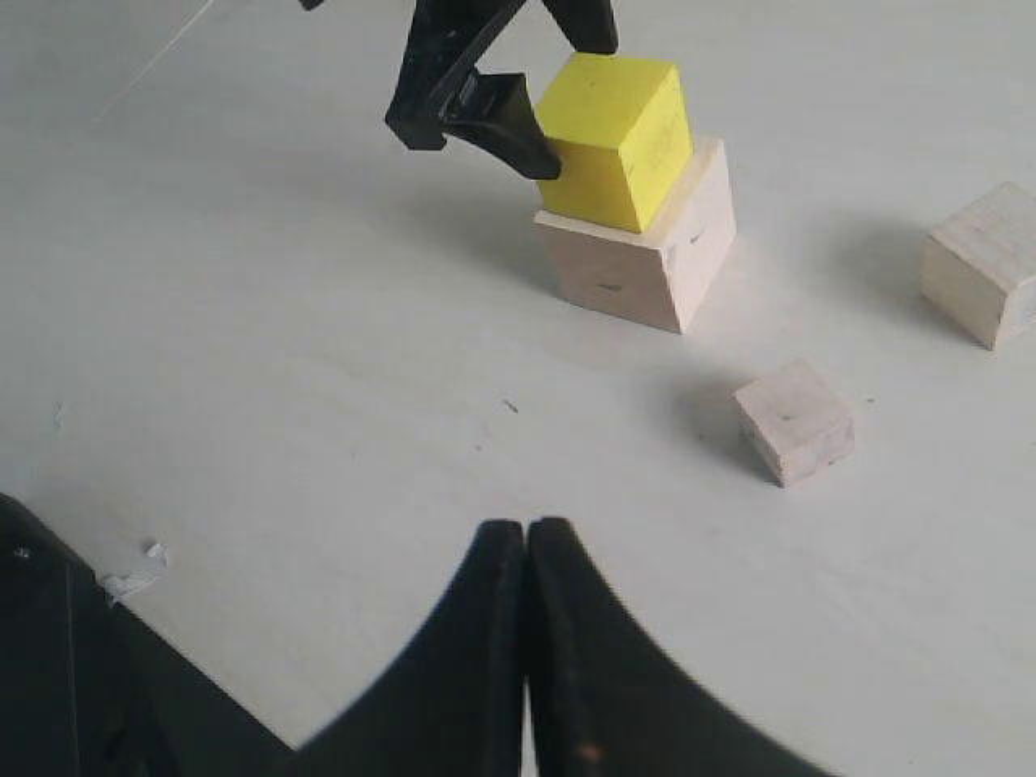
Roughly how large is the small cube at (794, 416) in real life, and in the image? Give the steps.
Physical span ≈ 5.3 cm
Endpoints: (772, 374), (822, 469)
Apparent span = √((822 - 772)² + (469 - 374)²) = 107 px
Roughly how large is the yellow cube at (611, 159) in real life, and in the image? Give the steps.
Physical span ≈ 8.4 cm
Endpoints: (606, 226), (621, 57)
Apparent span = √((621 - 606)² + (226 - 57)²) = 170 px
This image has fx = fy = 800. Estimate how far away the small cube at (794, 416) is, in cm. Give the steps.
Distance = focal length · physical span / apparent span = 800 · 5.3 / 107 = 39.6 cm
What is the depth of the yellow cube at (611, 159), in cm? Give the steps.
Distance = focal length · physical span / apparent span = 800 · 8.4 / 170 = 39.5 cm
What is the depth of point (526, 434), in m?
0.474
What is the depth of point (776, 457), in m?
0.378
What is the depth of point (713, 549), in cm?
40.1
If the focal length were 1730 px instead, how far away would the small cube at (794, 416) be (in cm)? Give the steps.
Distance = focal length · physical span / apparent span = 1730 · 5.3 / 107 = 85.7 cm
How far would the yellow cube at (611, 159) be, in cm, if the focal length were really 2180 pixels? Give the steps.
Distance = focal length · physical span / apparent span = 2180 · 8.4 / 170 = 107.7 cm
